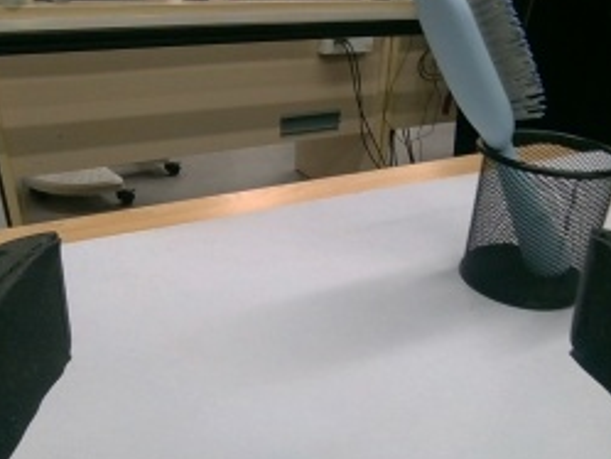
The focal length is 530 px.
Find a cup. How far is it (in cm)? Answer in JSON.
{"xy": [545, 187], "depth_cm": 31.3}
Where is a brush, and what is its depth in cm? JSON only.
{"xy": [467, 11], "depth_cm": 28.1}
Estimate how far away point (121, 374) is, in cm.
29.0
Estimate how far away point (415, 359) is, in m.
0.303
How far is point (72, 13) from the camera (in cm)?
126.8
